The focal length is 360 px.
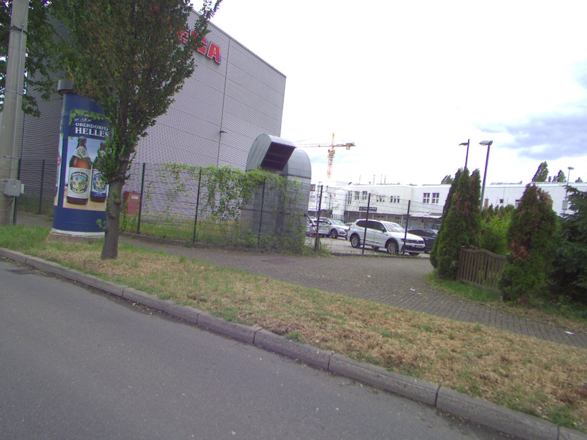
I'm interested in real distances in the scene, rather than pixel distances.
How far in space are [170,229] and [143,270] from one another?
662cm

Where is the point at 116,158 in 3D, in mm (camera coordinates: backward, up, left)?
(-7467, 1224, 3662)

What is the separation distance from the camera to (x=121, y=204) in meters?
7.55

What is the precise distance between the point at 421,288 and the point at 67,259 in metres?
8.48

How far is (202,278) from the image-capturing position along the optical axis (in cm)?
732

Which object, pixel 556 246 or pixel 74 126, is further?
pixel 74 126

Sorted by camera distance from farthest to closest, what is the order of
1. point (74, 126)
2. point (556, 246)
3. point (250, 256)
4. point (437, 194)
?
point (437, 194), point (250, 256), point (74, 126), point (556, 246)

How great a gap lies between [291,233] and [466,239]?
6056mm

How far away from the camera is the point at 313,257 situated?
538 inches

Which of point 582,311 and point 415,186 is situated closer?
point 582,311

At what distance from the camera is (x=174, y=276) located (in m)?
7.17

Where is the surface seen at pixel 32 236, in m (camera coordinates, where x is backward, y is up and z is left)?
(-9.69, -0.42, 7.03)

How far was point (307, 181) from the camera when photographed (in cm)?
1524

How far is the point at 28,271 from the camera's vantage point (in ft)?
24.2

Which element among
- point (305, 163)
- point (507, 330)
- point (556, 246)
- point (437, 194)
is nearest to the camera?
point (507, 330)

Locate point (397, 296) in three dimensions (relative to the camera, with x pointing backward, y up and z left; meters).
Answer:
(-8.10, -1.65, -2.33)

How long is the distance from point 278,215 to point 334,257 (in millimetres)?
2756

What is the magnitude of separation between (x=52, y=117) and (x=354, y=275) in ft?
72.8

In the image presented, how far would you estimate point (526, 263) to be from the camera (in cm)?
782

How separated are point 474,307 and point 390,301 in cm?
201

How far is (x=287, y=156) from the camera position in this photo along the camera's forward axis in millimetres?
13902

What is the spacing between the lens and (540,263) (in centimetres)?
776

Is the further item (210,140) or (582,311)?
(210,140)
